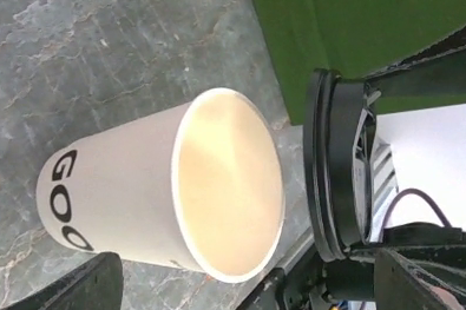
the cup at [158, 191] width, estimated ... 7.4 centimetres
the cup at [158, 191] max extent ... 11.9 centimetres
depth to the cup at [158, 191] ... 20.5 centimetres
